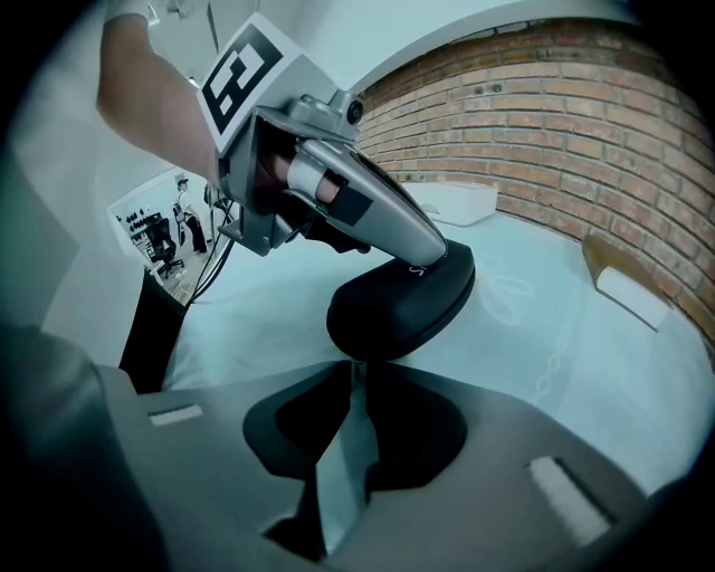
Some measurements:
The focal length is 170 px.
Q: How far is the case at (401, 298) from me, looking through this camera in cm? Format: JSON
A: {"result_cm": 9.9}
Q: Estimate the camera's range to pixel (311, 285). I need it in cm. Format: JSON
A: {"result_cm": 20.9}
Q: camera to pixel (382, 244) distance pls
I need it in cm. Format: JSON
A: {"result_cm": 10.0}
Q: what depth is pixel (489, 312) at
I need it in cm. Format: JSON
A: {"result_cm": 14.0}
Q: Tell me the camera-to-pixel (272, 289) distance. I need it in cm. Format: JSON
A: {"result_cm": 20.9}
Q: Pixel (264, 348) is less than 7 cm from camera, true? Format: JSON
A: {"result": false}
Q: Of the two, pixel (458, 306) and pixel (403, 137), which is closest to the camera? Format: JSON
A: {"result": "pixel (458, 306)"}
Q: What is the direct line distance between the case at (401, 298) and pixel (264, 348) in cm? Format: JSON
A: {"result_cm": 12.7}
